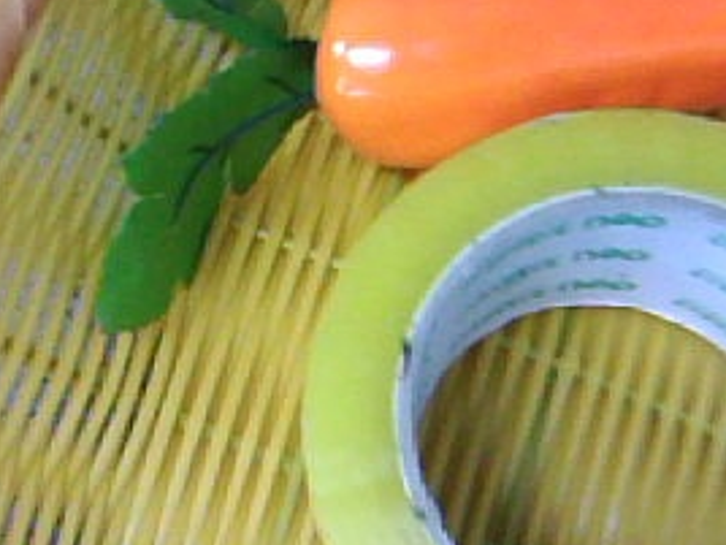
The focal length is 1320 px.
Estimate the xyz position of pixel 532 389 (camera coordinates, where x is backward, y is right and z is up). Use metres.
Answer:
(-0.266, 0.034, -0.024)

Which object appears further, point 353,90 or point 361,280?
point 353,90

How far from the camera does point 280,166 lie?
282mm

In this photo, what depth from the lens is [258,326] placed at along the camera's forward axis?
0.270m

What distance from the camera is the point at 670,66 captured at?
0.851 feet

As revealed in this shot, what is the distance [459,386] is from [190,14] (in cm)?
8.9

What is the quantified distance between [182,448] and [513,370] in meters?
0.068

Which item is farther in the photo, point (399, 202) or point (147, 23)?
point (147, 23)

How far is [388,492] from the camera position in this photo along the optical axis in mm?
208

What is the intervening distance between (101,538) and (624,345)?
111mm

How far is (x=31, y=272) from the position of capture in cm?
23.6

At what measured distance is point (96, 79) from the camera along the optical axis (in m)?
0.245

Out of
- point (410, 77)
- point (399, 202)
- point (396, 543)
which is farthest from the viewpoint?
point (410, 77)

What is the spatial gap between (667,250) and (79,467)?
11.6cm

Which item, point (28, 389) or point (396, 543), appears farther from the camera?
point (28, 389)

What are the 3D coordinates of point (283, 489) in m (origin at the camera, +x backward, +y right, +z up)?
(-0.258, -0.016, -0.043)

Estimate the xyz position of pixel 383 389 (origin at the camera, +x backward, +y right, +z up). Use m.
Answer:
(-0.215, 0.003, -0.019)

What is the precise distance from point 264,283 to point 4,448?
6.5 cm

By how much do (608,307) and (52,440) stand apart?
11.4 cm

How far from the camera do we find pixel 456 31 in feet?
0.831

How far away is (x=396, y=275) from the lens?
22.5 centimetres

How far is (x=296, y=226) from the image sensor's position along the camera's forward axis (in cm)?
27.9

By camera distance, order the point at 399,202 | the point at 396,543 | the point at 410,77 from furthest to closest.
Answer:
the point at 410,77, the point at 399,202, the point at 396,543
